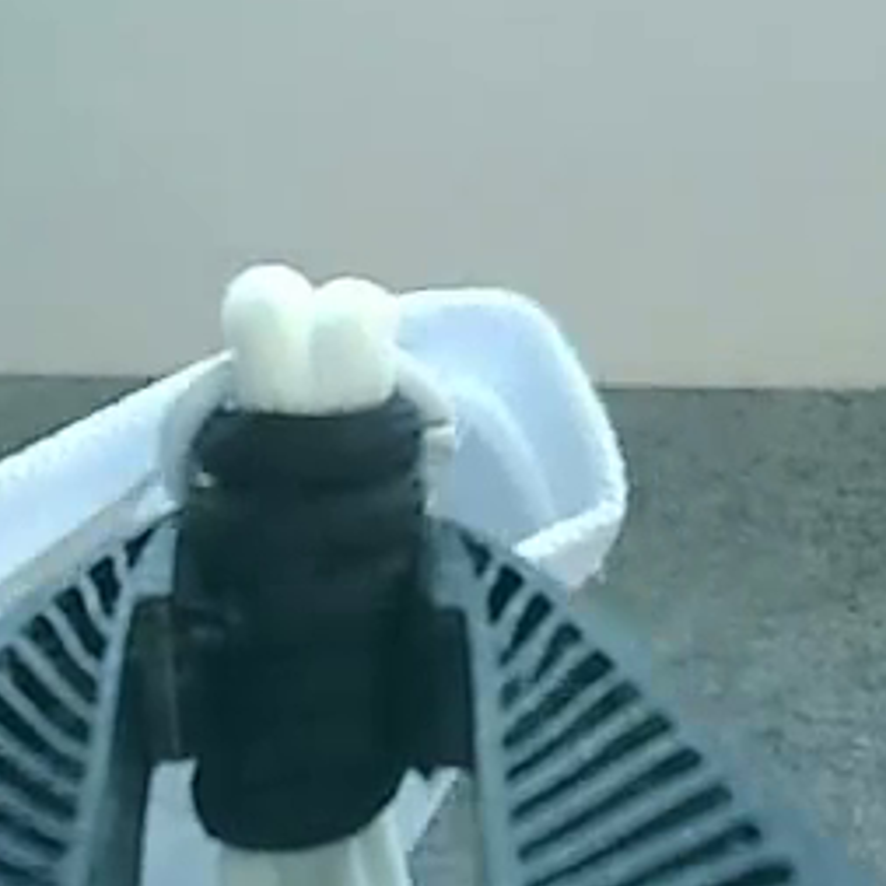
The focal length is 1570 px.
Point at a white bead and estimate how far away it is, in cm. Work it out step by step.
Pixel: (292, 334)
Edges: (225, 339), (397, 339)
Size in pixels = 397 − 225 = 172 px
Real size ≈ 1.2 cm
Distance from the camera = focal length × real size / size in pixels = 1570 × 1.2 / 172 = 11.0 cm
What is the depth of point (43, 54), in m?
0.50
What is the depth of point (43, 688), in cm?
10.1
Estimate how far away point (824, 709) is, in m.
0.39
